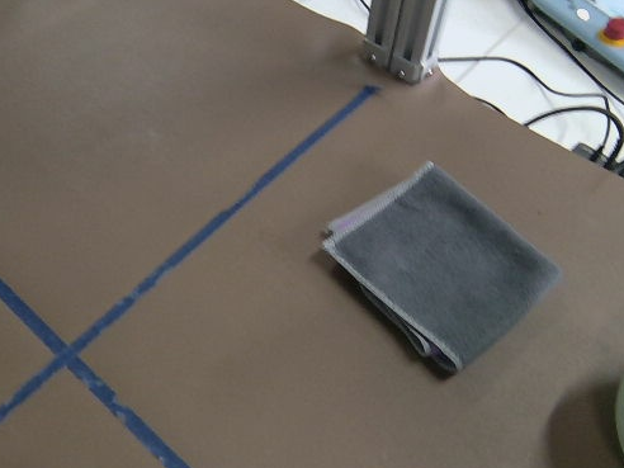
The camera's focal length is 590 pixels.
- Give me the direct distance from pixel x=435, y=108 to pixel x=530, y=287. I need it in cm.
= 19.5
- Give me the direct distance from pixel x=438, y=147 to pixel x=523, y=447. I need it in cm.
= 25.0
- Give me the direct distance from pixel x=79, y=67 to pixel x=551, y=436. I need it in cm.
= 49.9
- Pixel x=530, y=287 nearer to the lens than pixel x=390, y=104?
= Yes.
- Report the depth value at pixel x=551, y=436. I need it in cm.
= 37.6
- Guess how far pixel x=523, y=447 is from the lens. I need it in cm.
= 37.2
- From where this photo was taken, how far away is pixel x=79, y=67? I need it in cm.
= 54.8
- Determine whether pixel x=438, y=147 is located at a distance greater than 65 cm from the camera.
= No.
